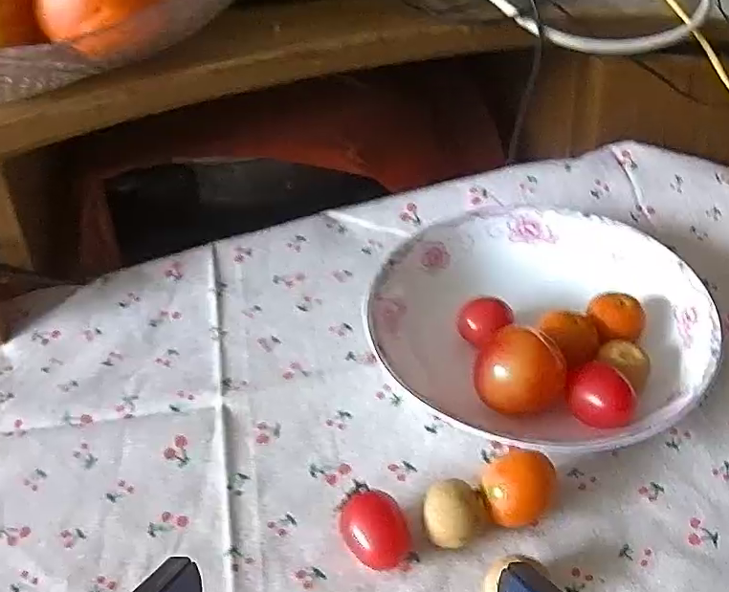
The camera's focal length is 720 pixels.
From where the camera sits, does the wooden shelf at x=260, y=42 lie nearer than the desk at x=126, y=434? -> No.
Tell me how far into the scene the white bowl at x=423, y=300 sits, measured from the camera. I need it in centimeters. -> 37.7
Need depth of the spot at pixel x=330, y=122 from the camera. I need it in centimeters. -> 49.1
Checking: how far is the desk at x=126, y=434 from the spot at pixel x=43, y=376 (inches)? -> 3.2
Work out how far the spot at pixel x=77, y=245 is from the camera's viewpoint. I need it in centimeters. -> 47.9
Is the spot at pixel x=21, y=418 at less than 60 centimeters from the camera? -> Yes.
